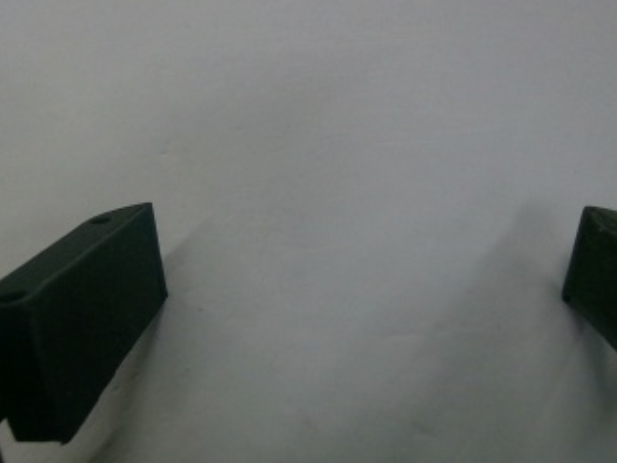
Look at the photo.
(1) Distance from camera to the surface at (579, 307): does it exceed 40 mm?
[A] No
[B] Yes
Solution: [B] Yes
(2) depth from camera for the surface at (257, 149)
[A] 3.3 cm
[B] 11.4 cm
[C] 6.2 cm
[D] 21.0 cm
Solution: [B] 11.4 cm
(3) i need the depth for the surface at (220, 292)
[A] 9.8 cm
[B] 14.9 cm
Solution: [A] 9.8 cm
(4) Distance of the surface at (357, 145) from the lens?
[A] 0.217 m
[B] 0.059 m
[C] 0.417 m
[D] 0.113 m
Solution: [D] 0.113 m
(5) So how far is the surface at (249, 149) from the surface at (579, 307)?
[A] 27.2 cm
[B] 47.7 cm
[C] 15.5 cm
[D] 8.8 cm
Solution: [D] 8.8 cm
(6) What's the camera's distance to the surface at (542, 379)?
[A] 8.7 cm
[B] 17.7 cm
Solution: [A] 8.7 cm
